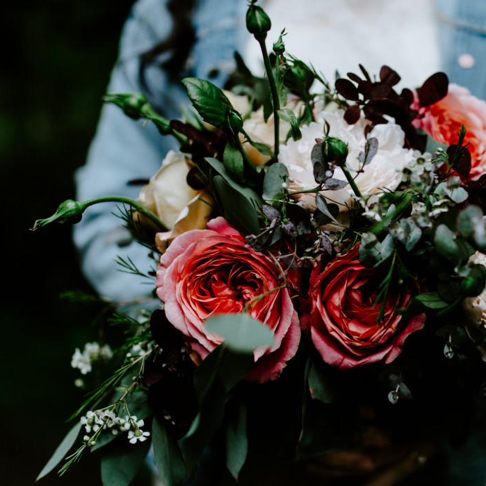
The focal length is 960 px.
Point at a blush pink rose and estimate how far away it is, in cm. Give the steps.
Position in the image: (227, 291)
Edge pixels: (172, 240), (291, 355)
Span in pixels = sqrt((291 - 172)^2 + (355 - 240)^2) = 165 px
Actual span ≈ 10.2 cm
Depth = focal length * actual span / span in pixels = 960 * 10.2 / 165 = 59.3 cm
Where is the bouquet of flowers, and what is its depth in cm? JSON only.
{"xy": [365, 287], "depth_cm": 59.4}
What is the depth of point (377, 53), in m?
0.849
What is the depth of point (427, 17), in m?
0.868
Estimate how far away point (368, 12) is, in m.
0.877
